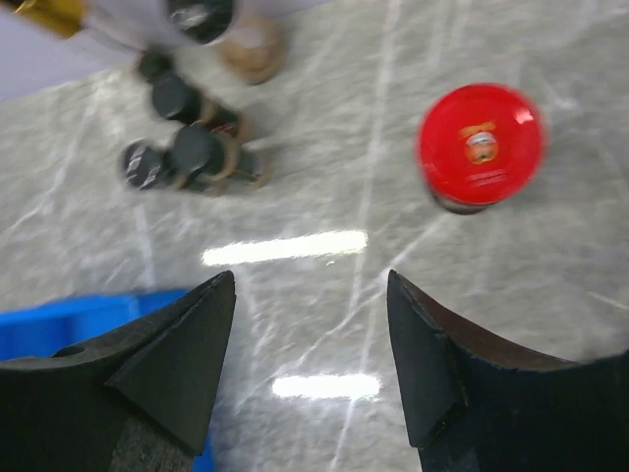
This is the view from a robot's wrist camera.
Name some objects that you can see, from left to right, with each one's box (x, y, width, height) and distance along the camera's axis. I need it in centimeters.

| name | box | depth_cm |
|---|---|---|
| blue plastic bin | [0, 289, 214, 183] | 44.2 |
| small bottle with black cap | [121, 140, 107, 57] | 30.9 |
| small bottle with black cap | [151, 72, 101, 71] | 30.4 |
| small bottle with black cap | [170, 123, 101, 65] | 29.4 |
| red lid jar | [417, 84, 126, 130] | 20.8 |

